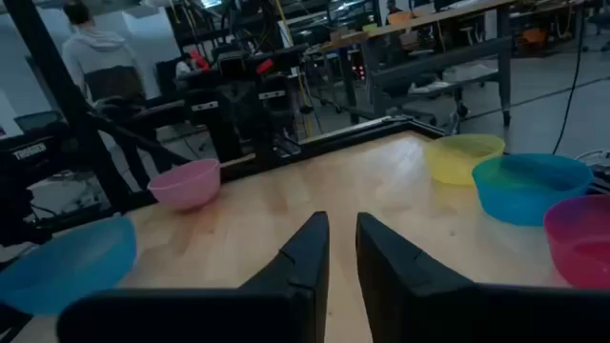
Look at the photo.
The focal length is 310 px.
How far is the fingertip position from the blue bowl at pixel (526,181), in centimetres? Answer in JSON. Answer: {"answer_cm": 40.9}
